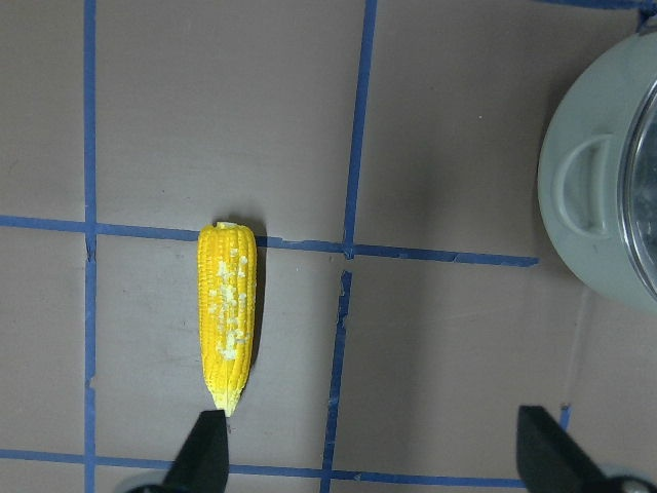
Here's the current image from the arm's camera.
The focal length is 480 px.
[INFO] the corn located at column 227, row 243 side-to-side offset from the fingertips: Left: 10.1 centimeters
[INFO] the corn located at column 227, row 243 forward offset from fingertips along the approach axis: 24.2 centimeters
